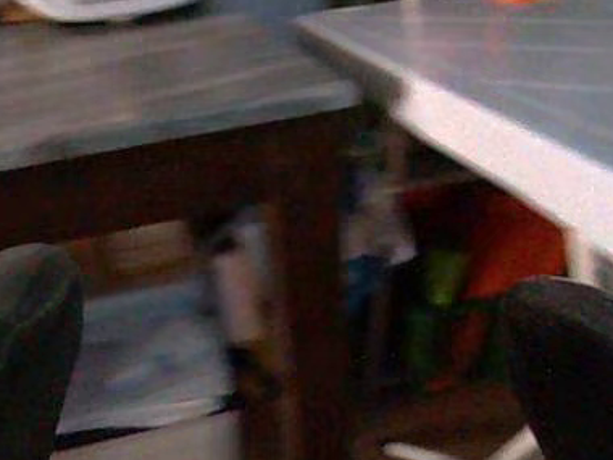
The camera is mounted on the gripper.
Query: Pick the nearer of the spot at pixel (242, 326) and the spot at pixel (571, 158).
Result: spot at pixel (571, 158)
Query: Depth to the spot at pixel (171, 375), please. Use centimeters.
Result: 89.2
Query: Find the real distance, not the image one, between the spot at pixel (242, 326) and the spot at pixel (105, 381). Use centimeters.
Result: 22.1
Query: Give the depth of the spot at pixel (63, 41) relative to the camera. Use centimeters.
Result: 75.9
